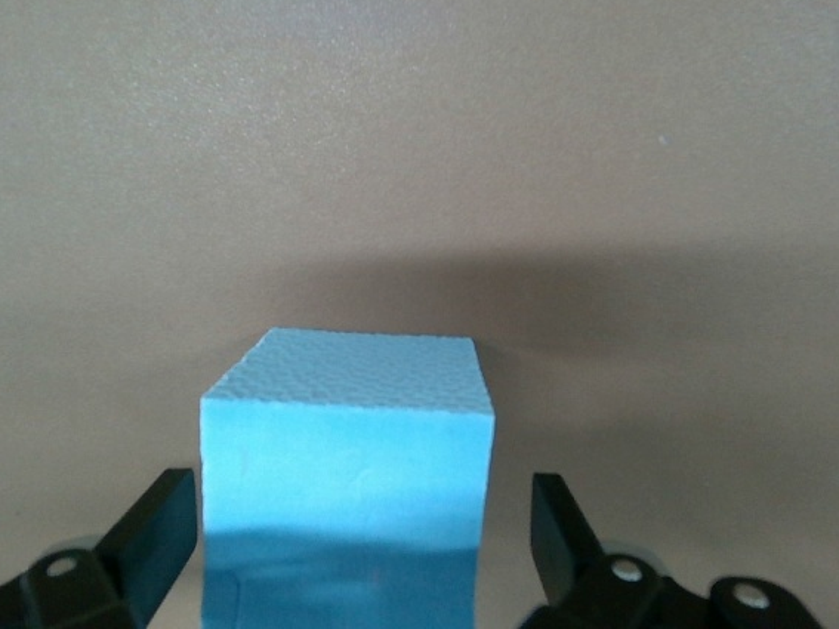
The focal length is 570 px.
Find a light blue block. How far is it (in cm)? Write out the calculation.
Location: (348, 440)
Edges: (203, 478), (486, 478)
Size in the image = 486 - 203 = 283 px
Real size ~ 5.4 cm
Distance from the camera = focal length * real size / size in the image = 570 * 5.4 / 283 = 10.9 cm
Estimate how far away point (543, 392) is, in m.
0.169
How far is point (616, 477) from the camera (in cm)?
17.2
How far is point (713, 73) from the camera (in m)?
0.155
